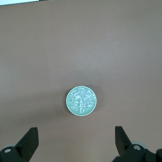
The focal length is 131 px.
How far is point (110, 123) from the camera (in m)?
0.645
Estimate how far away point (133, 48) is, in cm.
62.3
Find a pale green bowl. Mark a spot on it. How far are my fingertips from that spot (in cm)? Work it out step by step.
Where the fingertips would meet: at (76, 129), depth ~ 16.4 cm
Pale green bowl: at (81, 100), depth ~ 59.7 cm
Ahead = object depth - fingertip depth = 59.7 - 16.4 = 43.3 cm
Right of the fingertips ~ -0.9 cm
Down from the fingertips ~ 2.8 cm
Distance = sqrt(ahead**2 + right**2 + down**2) = sqrt(43.3**2 + (-0.9)**2 + 2.8**2) = 43.4 cm
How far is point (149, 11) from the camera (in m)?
0.614
